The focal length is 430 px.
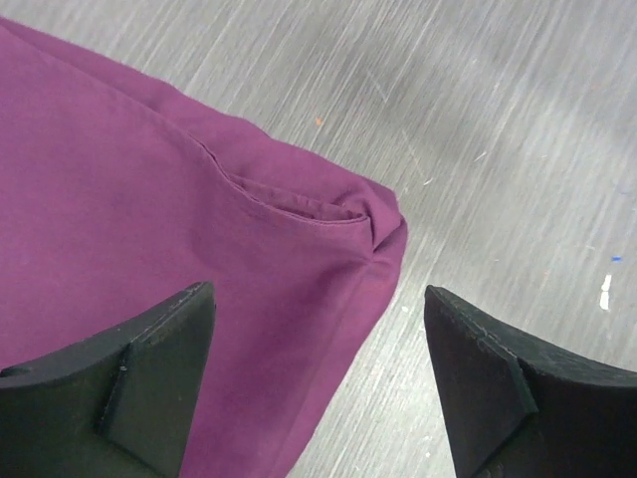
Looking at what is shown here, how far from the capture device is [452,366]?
0.381 feet

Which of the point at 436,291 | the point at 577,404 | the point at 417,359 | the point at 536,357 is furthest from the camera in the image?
the point at 417,359

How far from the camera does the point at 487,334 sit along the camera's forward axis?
0.315ft

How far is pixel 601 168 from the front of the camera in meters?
0.342

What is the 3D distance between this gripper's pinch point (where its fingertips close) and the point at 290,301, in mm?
78

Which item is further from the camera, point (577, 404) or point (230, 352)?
point (230, 352)

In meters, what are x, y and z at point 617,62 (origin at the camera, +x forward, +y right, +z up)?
(0.355, 0.252, 0.149)

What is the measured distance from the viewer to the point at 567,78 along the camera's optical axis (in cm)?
34.7

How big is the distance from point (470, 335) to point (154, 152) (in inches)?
7.35

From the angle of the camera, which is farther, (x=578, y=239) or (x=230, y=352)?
(x=578, y=239)

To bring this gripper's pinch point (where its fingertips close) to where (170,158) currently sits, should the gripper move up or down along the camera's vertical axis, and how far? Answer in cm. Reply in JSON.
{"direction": "up", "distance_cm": 6.1}

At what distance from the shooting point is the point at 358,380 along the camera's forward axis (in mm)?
298

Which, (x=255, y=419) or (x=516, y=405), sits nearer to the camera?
(x=516, y=405)

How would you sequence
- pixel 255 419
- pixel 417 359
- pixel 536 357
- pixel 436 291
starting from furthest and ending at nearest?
1. pixel 417 359
2. pixel 255 419
3. pixel 436 291
4. pixel 536 357

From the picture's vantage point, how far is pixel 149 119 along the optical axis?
223 mm

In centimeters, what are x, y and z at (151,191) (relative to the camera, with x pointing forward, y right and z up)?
(22.7, -8.8, 2.5)

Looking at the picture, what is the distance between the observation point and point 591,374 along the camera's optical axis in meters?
0.069

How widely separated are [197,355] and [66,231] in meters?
0.134

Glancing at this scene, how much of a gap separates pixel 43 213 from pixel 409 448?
0.271 m

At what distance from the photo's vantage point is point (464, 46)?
336 mm

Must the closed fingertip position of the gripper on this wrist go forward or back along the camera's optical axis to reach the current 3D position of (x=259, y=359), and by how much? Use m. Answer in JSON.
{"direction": "forward", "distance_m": 0.068}

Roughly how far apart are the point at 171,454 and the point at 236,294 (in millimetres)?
122

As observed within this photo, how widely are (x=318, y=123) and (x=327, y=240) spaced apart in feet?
0.398

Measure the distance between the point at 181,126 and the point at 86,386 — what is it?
176mm

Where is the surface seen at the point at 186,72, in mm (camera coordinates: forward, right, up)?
(303, -93, 117)

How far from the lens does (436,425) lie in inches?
11.90

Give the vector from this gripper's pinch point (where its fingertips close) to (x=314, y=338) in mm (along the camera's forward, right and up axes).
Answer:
(67, -2, -31)
